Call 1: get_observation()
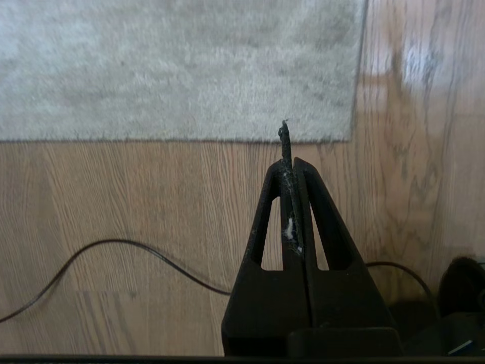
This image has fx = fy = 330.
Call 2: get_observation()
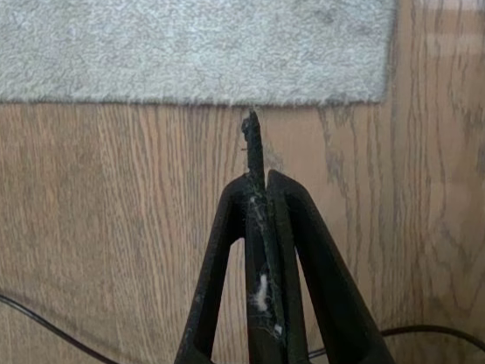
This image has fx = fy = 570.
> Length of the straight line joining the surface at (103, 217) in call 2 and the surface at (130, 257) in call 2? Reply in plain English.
Taking depth into account, the surface at (103, 217) in call 2 and the surface at (130, 257) in call 2 are 1.8 inches apart.
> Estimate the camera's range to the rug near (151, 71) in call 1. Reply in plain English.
From where the picture was taken, the rug near (151, 71) in call 1 is about 18.9 inches away.
